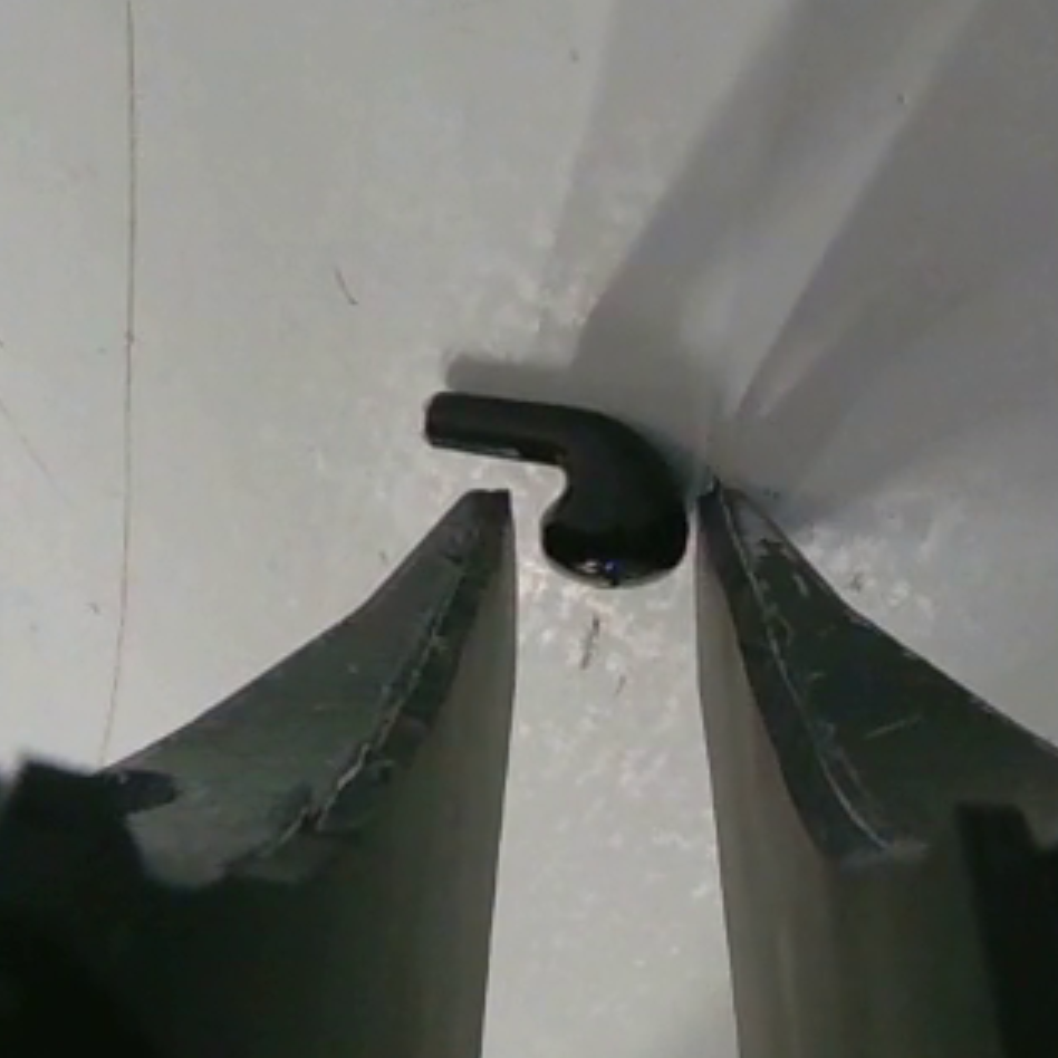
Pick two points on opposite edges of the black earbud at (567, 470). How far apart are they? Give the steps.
Actual span ≈ 2.7 cm
Endpoints: (489, 395), (669, 570)
Span in the image = √((669 - 489)² + (570 - 395)²) = 251 px
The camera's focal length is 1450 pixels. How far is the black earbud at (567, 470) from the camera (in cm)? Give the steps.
Distance from the camera = focal length × actual span / span in the image = 1450 × 2.7 / 251 = 15.6 cm
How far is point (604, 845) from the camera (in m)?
0.197
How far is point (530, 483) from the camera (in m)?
0.160
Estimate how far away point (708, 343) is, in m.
0.138
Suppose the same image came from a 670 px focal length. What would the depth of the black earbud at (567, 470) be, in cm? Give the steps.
Distance from the camera = focal length × actual span / span in the image = 670 × 2.7 / 251 = 7.2 cm
